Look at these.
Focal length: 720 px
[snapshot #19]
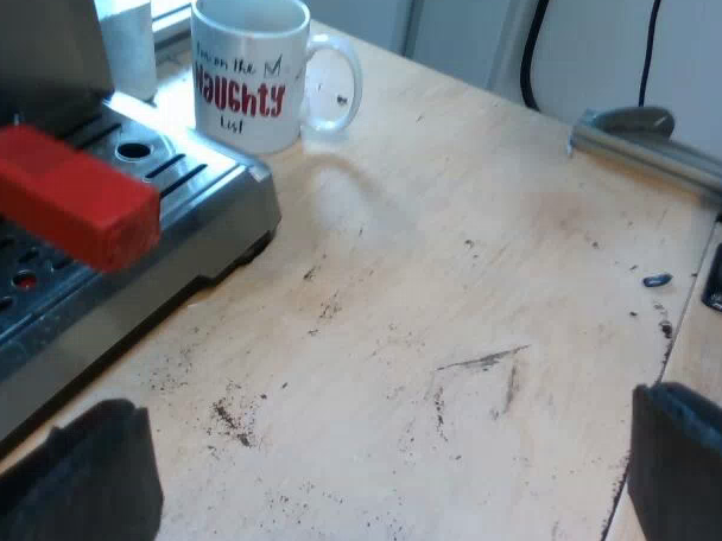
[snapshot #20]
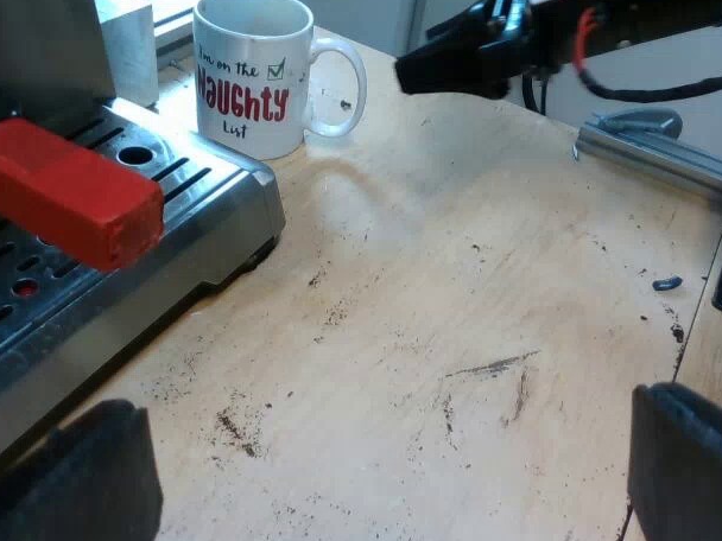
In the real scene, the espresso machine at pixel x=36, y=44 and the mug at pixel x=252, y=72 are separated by 14 cm, point to point.
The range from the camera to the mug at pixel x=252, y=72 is 49 cm.
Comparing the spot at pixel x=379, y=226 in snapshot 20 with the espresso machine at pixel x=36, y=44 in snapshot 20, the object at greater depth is the spot at pixel x=379, y=226 in snapshot 20.
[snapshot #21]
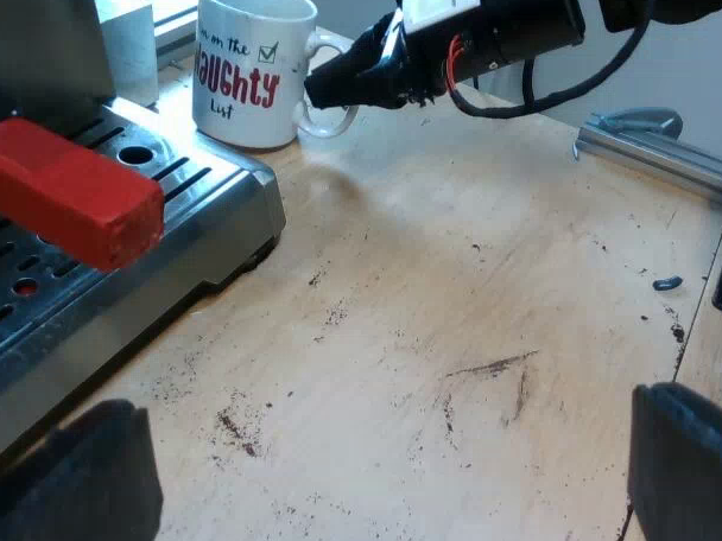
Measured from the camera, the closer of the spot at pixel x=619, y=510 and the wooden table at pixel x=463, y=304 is the spot at pixel x=619, y=510.
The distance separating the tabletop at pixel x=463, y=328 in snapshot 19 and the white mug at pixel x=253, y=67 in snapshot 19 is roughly 23 cm.
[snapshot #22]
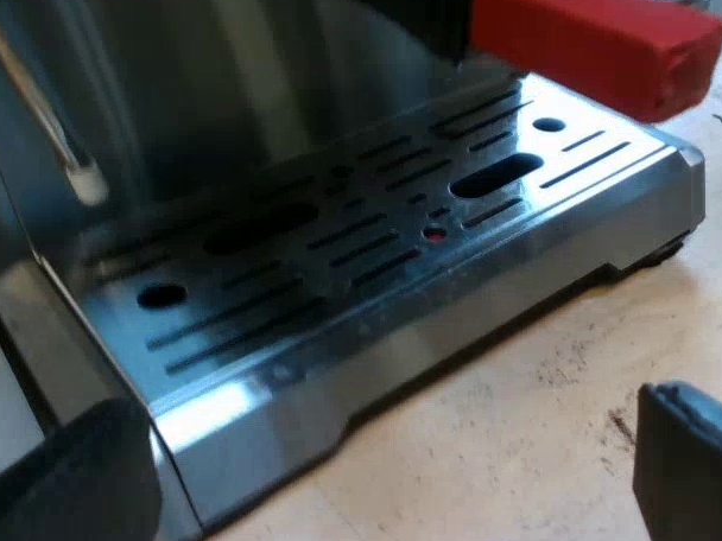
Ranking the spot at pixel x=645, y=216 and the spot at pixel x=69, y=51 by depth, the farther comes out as the spot at pixel x=645, y=216.
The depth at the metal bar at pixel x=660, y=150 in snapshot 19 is 60 cm.
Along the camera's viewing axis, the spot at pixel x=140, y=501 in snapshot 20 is 11 cm out.
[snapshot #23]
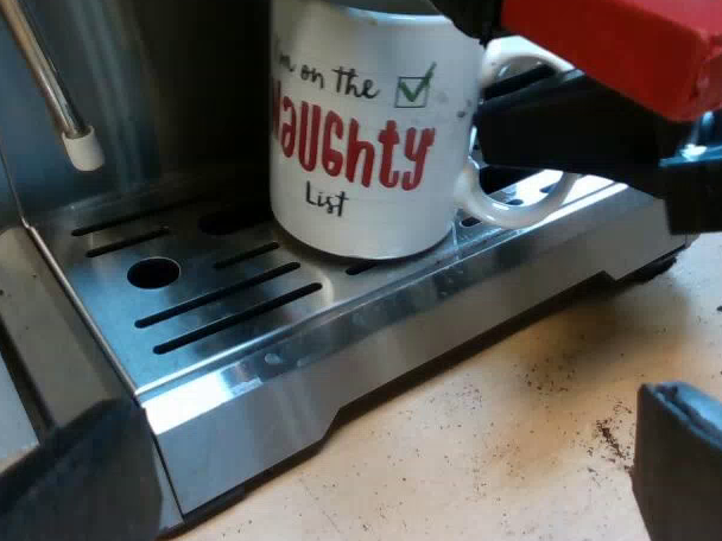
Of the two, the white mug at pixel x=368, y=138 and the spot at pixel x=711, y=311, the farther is the spot at pixel x=711, y=311.
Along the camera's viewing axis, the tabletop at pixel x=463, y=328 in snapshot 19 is 43 cm out.
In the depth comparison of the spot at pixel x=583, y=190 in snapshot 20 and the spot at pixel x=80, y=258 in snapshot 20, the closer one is the spot at pixel x=80, y=258 in snapshot 20.
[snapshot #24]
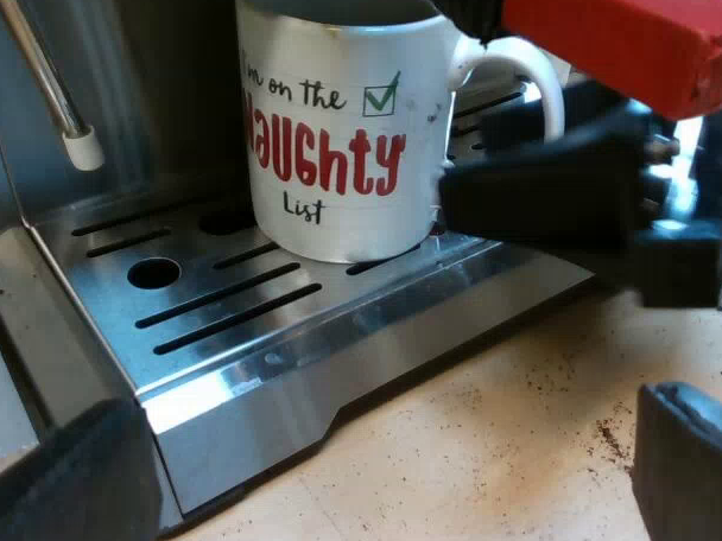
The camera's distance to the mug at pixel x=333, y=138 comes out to 25 cm.
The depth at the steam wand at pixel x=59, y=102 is 27 cm.
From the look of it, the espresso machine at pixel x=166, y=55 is 29 cm from the camera.
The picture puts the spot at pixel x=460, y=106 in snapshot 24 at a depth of 39 cm.
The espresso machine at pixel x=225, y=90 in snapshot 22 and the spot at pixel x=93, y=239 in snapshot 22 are 8 cm apart.
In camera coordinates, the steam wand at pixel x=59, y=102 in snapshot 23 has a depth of 27 cm.
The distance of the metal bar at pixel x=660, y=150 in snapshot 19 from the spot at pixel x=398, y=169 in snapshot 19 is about 23 cm.
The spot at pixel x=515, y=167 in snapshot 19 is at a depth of 58 cm.
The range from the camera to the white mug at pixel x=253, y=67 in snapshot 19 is 50 cm.
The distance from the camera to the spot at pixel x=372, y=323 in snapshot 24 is 26 cm.
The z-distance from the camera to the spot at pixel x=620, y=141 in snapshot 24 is 19 cm.
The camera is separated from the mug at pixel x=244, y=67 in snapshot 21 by 49 cm.
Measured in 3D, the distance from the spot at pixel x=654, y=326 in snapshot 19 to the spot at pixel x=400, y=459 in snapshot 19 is 21 cm.
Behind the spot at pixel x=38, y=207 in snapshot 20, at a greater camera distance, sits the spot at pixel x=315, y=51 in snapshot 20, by 34 cm.
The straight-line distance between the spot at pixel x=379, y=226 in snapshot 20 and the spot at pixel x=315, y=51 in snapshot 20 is 13 cm.
